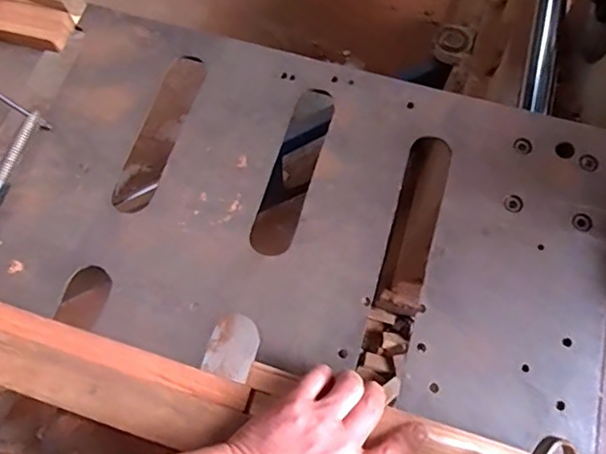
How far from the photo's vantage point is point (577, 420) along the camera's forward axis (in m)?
0.467

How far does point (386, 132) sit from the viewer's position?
0.545 m

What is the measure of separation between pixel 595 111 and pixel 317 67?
78.1cm

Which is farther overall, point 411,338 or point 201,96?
point 201,96

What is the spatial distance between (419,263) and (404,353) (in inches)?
3.24

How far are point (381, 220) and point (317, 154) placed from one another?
92 mm

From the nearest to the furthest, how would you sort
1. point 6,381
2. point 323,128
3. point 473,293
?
point 6,381 < point 473,293 < point 323,128

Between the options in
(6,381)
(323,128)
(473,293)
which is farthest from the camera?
(323,128)

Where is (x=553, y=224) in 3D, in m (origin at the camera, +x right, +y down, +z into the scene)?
(0.239, -0.004, 0.519)

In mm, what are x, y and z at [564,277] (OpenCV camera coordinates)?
(239, 44, 501)

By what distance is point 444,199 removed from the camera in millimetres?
521

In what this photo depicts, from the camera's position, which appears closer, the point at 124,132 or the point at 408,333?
the point at 408,333

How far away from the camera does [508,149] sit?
543 mm

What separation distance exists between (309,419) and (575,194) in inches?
13.37

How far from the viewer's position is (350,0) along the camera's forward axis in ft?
5.134

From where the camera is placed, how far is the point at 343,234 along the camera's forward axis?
0.517 meters

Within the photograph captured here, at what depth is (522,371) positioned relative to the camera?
0.479 m

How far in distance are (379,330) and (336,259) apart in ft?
0.246

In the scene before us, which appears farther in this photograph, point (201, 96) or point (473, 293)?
point (201, 96)

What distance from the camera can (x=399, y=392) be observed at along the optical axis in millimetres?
472

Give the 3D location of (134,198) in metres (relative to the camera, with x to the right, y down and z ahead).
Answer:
(-0.167, -0.029, 0.522)

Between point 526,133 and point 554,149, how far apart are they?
31mm

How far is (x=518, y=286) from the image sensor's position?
50.1cm
